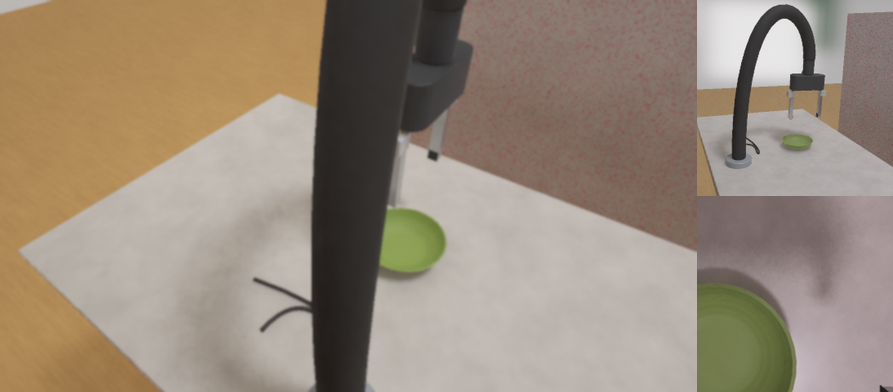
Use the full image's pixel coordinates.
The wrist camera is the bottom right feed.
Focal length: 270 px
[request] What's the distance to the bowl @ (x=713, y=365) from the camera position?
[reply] 22.3 centimetres
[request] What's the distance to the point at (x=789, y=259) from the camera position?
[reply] 22.9 centimetres
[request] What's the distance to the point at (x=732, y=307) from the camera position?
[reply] 21.7 centimetres
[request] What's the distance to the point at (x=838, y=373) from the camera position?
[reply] 24.1 centimetres
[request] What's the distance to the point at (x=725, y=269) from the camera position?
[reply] 22.2 centimetres
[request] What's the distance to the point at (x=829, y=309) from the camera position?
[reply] 23.6 centimetres
